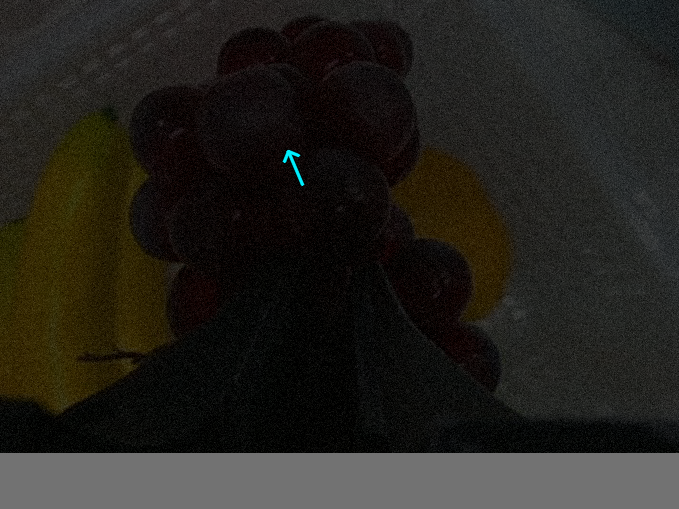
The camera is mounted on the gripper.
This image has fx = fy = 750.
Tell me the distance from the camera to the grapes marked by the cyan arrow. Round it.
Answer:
14 centimetres.
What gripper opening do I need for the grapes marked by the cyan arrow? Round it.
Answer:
2 centimetres.
